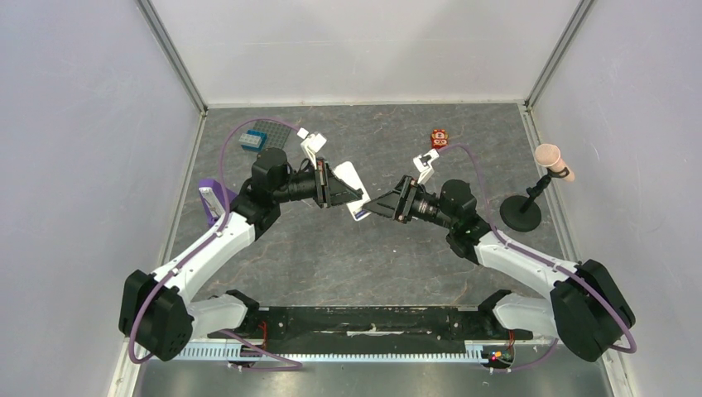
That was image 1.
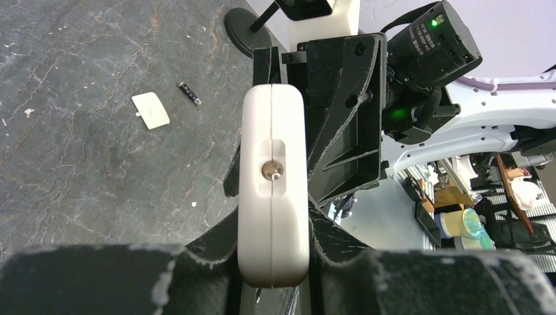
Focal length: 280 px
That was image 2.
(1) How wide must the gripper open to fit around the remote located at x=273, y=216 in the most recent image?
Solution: A gripper closing on the remote located at x=273, y=216 in the most recent image needs an opening of about 18 mm.
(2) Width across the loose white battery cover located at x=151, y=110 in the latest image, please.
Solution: Width-wise, the loose white battery cover located at x=151, y=110 in the latest image comes in at 33 mm.
